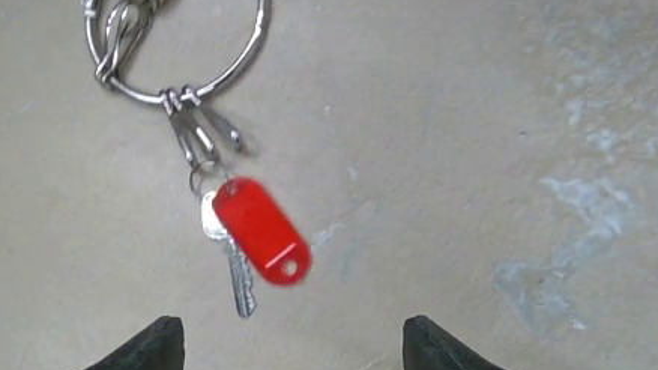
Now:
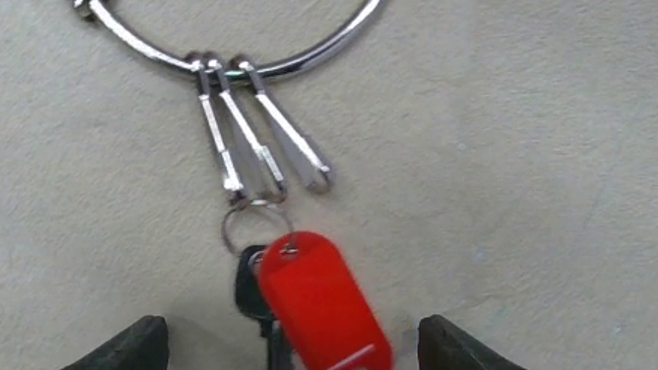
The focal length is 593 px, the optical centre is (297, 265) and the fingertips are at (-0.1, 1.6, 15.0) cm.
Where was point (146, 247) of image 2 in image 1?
[154, 209]
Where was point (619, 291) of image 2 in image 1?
[461, 177]
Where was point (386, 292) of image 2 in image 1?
[298, 208]
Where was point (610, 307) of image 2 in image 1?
[458, 190]
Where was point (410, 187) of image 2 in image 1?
[300, 139]
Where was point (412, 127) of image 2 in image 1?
[294, 103]
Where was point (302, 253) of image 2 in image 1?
[238, 191]
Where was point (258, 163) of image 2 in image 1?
[199, 141]
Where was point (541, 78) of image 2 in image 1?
[368, 54]
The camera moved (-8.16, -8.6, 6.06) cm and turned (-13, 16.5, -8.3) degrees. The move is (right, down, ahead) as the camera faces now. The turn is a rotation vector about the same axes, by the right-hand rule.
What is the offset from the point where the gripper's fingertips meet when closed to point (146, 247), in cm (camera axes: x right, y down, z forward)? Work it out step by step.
Same point in image 1: (154, 209)
Lens distortion: small
Corrected for the turn = (154, 209) rotated by (13, -16.5, 8.3) degrees = (-38, 13)
Disparity in y = 13 - 247 = -234 px
Pixels from centre = 13 - 265 = -252 px
Depth = (focal length · move down - pixels from centre · move ahead) / disparity = (593 · (-8.6) - (-252) · 6.06) / (-234) = (-5099.8 - (-1527.12)) / (-234) = -3572.68 / (-234) = 15.3 cm
Right of the camera = (x - centre x) · depth / focal length = (146 - 297) · 15.3 / 593 = -3.9 cm
Down from the camera = (y - centre y) · depth / focal length = (247 - 265) · 15.3 / 593 = -0.5 cm
From the fingertips = (right, down, depth) - fingertips = (-3.9, -0.5, 15.3) - (-0.1, 1.6, 15.0) = (-3.8, -2.1, 0.3) cm
Between the fingers? no
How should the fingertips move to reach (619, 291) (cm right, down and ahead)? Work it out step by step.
Same point in image 1: (461, 177)
Lens distortion: small
Corrected for the turn = (461, 177) rotated by (13, -16.5, 8.3) degrees = (311, 52)
Disparity in x = 311 - 619 = -308 px
Pixels from centre = 311 - 297 = 14 px
Depth = (focal length · move right - pixels from centre · move ahead) / disparity = (593 · (-8.16) - 14 · 6.06) / (-308) = (-4838.88 - 84.84) / (-308) = -4923.72 / (-308) = 16.0 cm
Right of the camera = (x - centre x) · depth / focal length = (619 - 297) · 16.0 / 593 = 8.7 cm
Down from the camera = (y - centre y) · depth / focal length = (291 - 265) · 16.0 / 593 = 0.7 cm
From the fingertips = (right, down, depth) - fingertips = (8.7, 0.7, 16.0) - (-0.1, 1.6, 15.0) = (8.8, -0.9, 1.0) cm
Between the fingers? no
